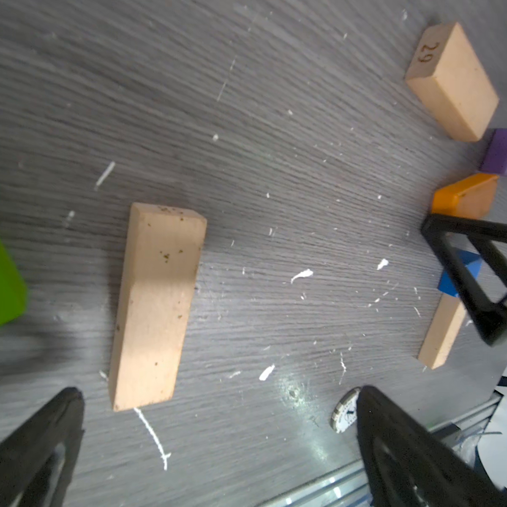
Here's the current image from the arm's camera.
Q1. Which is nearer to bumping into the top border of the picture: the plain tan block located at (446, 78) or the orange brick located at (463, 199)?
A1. the plain tan block

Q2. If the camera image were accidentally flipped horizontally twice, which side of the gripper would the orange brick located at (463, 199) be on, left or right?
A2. right

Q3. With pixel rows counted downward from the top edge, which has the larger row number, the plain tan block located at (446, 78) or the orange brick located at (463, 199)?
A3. the orange brick

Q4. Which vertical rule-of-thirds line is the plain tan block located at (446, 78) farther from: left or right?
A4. left

